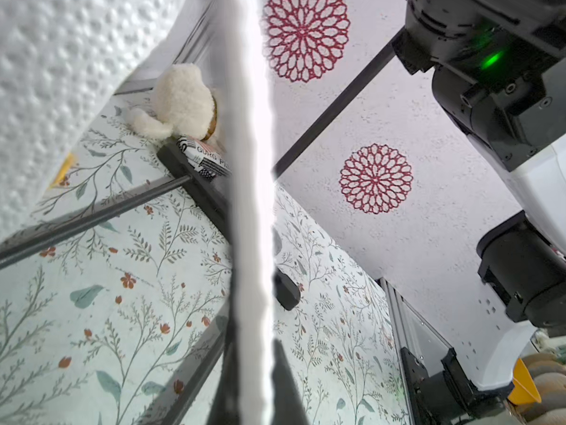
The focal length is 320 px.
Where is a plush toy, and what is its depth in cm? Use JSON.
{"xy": [185, 107], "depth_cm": 55.1}
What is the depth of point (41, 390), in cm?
22.8
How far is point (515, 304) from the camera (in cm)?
37.4
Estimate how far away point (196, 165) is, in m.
0.530
